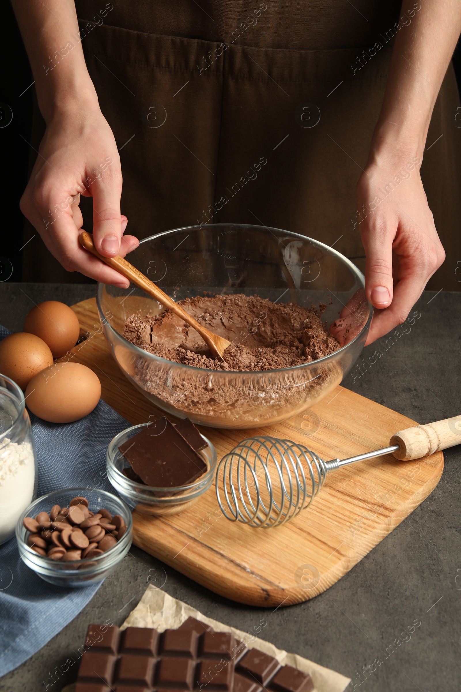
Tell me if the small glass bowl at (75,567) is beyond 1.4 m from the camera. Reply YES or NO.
NO.
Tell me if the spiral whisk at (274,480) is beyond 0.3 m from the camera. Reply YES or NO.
YES.
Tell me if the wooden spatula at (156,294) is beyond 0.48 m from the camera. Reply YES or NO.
YES.
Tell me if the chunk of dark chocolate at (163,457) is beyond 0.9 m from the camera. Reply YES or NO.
NO.
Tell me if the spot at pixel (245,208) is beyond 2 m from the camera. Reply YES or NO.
NO.
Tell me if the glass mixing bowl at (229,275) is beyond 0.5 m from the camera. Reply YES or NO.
YES.
